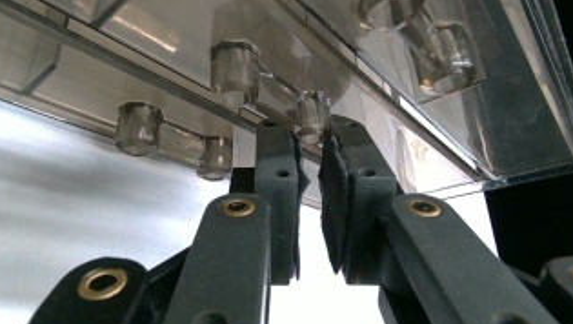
The little knob at (311, 113) lies at roughly 8.2 centimeters from the camera.
The spot at (99, 64) appears at a camera distance of 7.1 centimeters.
The distance between the lens and the spot at (53, 146) is 9.9 centimeters.
The straight-line distance between the spot at (44, 250) and the little knob at (311, 113) is 7.0 centimeters.
